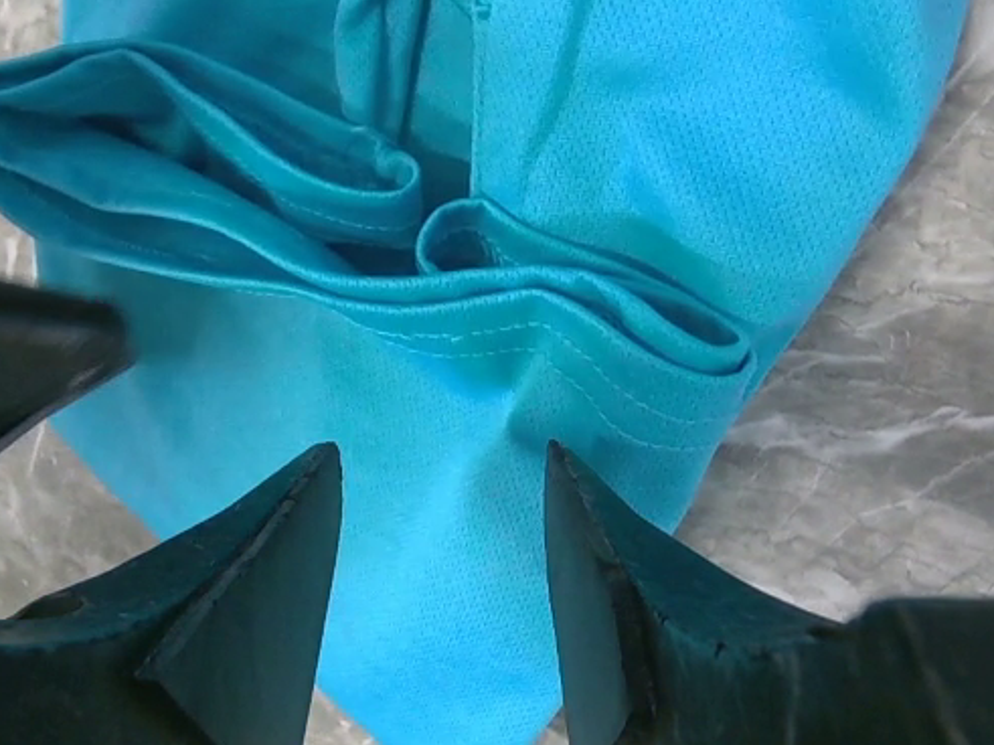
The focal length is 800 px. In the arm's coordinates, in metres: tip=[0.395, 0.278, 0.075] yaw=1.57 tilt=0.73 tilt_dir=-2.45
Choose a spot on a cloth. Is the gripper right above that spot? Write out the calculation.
Cloth: pixel (444, 177)
Where the gripper would land: (506, 415)
Gap right in the image ≈ -0.030 m
Gap up in the image ≈ 0.046 m
Image right, in the arm's axes = (cos(yaw), sin(yaw)) = (cos(1.57), sin(1.57)) = (0.001, 1.000)
Image up, in the arm's axes = (-sin(yaw), cos(yaw)) = (-1.000, 0.001)
Move = gap right · image right + gap up · image up = -0.030 · (0.001, 1.000) + 0.046 · (-1.000, 0.001) = (-0.046, -0.030) m
Target = tip + move = (0.395, 0.278) + (-0.046, -0.030) = (0.349, 0.248) m
Distance to move = √((-0.046)² + (-0.030)²) = 0.055 m
Lined up (within 0.02 m)? 0.055 ≥ 0.02, so no
